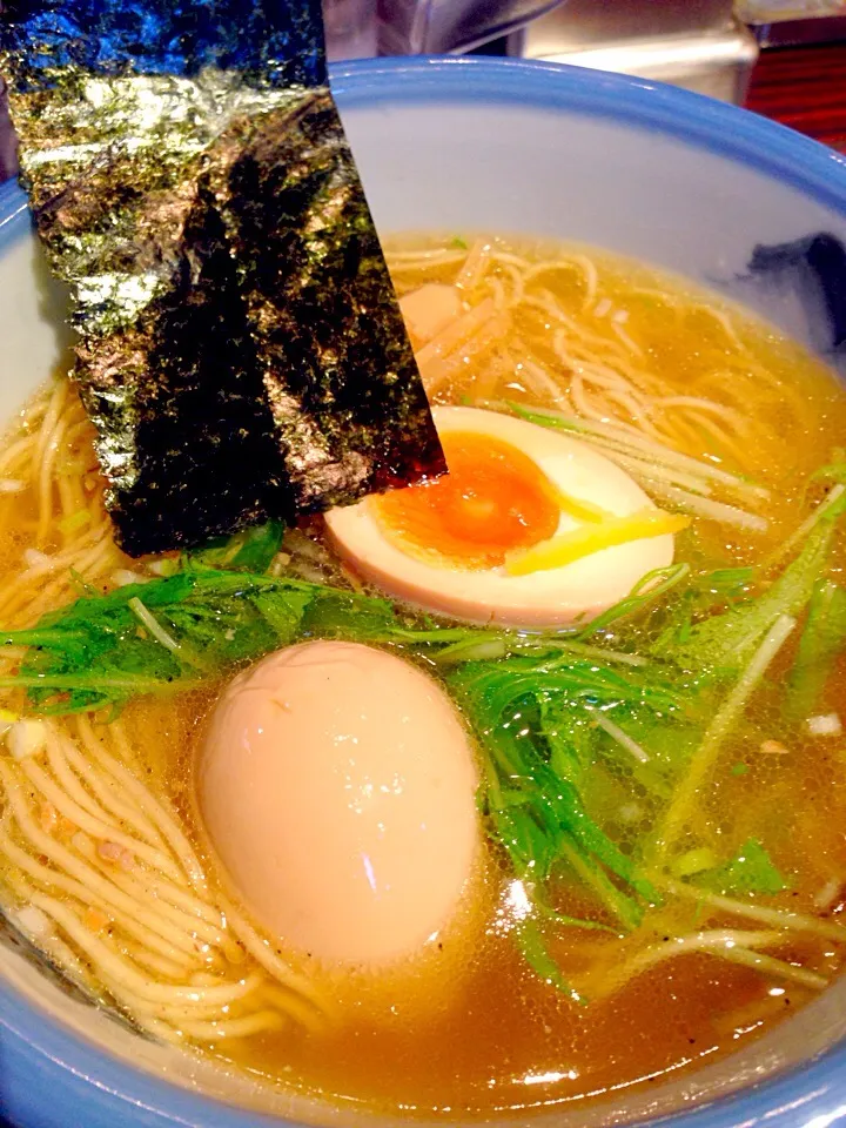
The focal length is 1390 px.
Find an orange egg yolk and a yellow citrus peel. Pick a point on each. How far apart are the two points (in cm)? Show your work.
Orange egg yolk: pixel (472, 504), depth ≈ 21.1 cm
Yellow citrus peel: pixel (592, 539), depth ≈ 20.4 cm
Offset in the image plane ≈ 1.8 cm
Depth offset = 21.1 − 20.4 = 0.7 cm
Total distance = √(offset in the image plane² + depth offset²) = √(1.8² + 0.7²) = 1.9 cm
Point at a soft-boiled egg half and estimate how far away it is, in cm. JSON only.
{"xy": [510, 526], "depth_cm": 20.8}
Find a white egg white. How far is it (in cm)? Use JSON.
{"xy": [496, 583], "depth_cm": 20.0}
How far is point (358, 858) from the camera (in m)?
0.173
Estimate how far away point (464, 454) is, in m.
0.217
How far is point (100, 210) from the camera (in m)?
0.199
